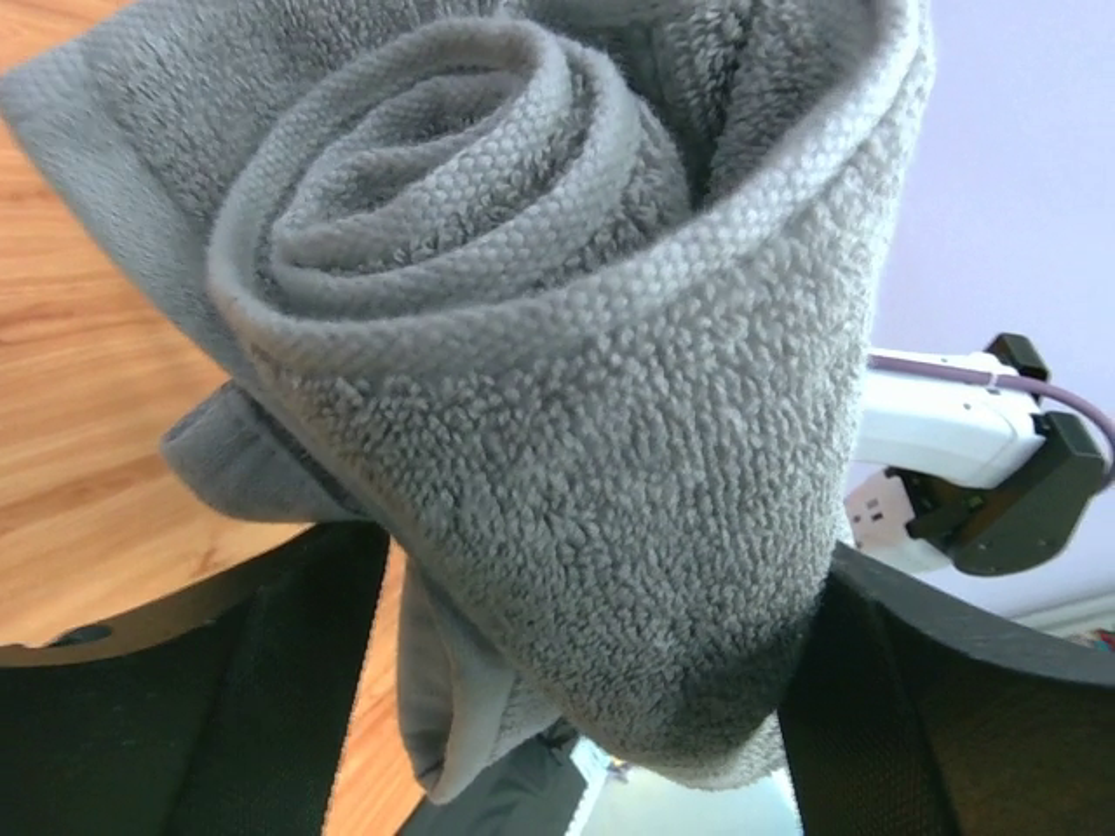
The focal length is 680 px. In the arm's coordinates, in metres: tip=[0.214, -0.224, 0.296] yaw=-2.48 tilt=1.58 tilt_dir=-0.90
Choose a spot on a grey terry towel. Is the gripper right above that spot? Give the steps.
Grey terry towel: at (525, 269)
Going straight down, the gripper lands at: (17, 752)
Gap right in the image ≈ -0.068 m (as if seen from straight overhead; perspective puts the point's pixel right of the landing spot)
Gap up in the image ≈ -0.023 m (as if seen from straight overhead; perspective puts the point's pixel above the landing spot)
Image right, in the arm's axes = (cos(yaw), sin(yaw)) = (cos(-2.48), sin(-2.48)) = (-0.789, -0.614)
Image up, in the arm's axes = (-sin(yaw), cos(yaw)) = (0.614, -0.789)
Move = gap right × image right + gap up × image up = -0.068 × (-0.789, -0.614) + (-0.023) × (0.614, -0.789) = (0.040, 0.060) m
Target = tip + move = (0.214, -0.224) + (0.040, 0.060) = (0.254, -0.164) m
Length of the move = √(0.040² + 0.060²) = 0.072 m
Lined up (within 0.02 m)? 0.072 ≥ 0.02, so no
